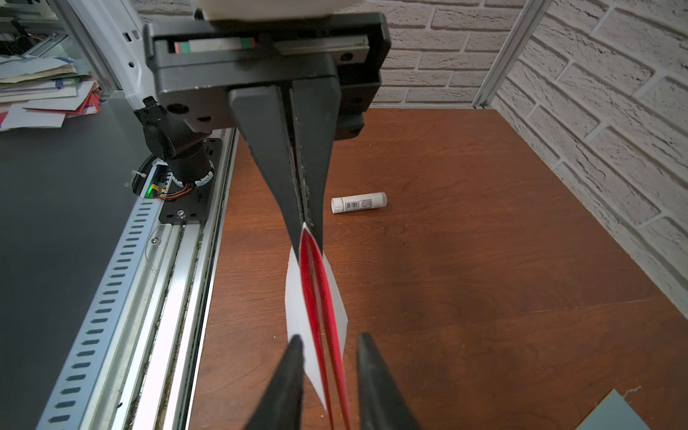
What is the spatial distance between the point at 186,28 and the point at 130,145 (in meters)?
0.520

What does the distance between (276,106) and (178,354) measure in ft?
1.045

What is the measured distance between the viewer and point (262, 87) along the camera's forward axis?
0.311ft

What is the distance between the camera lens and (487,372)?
300 millimetres

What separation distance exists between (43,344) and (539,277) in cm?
67.5

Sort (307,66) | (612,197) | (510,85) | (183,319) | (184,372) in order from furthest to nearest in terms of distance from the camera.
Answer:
(510,85) → (612,197) → (183,319) → (184,372) → (307,66)

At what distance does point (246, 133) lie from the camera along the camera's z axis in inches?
3.78

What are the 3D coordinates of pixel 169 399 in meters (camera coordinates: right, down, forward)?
(-0.174, 0.194, 0.263)

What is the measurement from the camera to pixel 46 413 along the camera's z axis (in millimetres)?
244

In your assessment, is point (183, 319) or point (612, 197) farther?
point (612, 197)

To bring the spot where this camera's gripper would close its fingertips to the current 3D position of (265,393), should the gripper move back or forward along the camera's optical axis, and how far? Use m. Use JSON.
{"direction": "back", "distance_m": 0.028}

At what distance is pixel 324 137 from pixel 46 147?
0.645m

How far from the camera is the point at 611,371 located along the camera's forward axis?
314mm

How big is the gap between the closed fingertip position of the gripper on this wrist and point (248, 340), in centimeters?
25.1

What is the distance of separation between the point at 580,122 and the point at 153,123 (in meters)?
0.803

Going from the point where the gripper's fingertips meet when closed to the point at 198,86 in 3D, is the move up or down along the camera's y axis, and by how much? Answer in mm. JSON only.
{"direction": "up", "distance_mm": 93}

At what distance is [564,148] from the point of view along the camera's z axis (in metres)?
0.549

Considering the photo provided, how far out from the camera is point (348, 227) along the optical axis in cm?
41.2

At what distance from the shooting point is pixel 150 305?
1.027 ft

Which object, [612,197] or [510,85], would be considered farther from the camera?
[510,85]

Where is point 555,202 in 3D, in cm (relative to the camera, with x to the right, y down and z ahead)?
(46.0, -1.4, 49.0)

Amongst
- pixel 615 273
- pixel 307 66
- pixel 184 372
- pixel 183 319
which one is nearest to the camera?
pixel 307 66

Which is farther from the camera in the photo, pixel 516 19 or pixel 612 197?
pixel 516 19

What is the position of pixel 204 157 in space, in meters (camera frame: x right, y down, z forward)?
(-0.209, -0.082, 0.406)

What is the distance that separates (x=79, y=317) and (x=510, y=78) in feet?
3.324

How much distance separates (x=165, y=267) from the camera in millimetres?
343

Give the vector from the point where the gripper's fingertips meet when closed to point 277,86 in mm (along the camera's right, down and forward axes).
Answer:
(-20, -97, 3)
